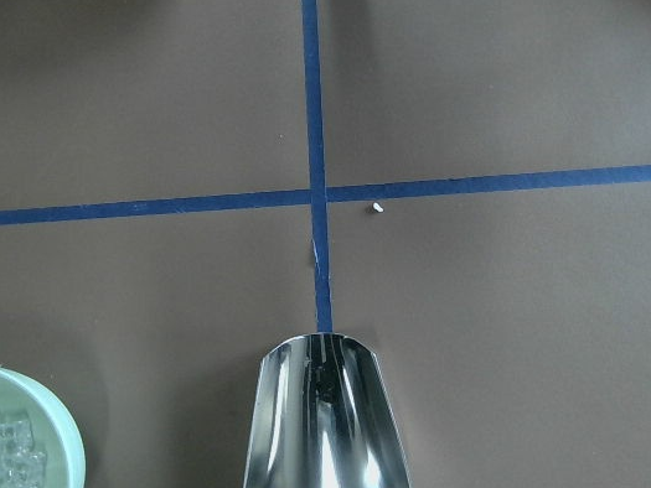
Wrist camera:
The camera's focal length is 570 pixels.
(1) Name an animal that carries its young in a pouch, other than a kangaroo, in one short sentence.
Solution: A wombat carries its young in a pouch.
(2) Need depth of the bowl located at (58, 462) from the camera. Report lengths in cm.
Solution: 36.7 cm
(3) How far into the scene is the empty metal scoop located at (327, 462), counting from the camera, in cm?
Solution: 33.8 cm
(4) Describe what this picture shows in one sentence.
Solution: A shiny metal scoop points over a grey-brown surface marked with crossing blue lines, with part of a pale bowl holding clear pieces at the lower left.
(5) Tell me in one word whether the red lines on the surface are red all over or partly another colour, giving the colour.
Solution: Blue
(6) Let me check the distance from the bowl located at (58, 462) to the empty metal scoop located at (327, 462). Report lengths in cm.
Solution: 17.9 cm
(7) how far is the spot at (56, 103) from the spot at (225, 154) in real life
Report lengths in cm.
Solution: 12.5 cm
